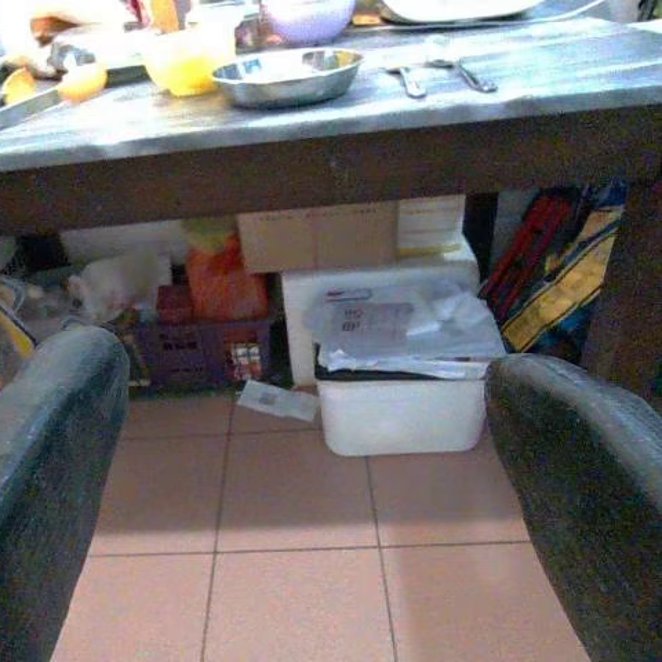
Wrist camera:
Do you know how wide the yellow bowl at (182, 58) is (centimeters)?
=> About 9.9 centimeters
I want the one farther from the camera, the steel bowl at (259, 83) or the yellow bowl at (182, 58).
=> The yellow bowl
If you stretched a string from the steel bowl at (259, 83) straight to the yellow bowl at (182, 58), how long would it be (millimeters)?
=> About 137 millimeters
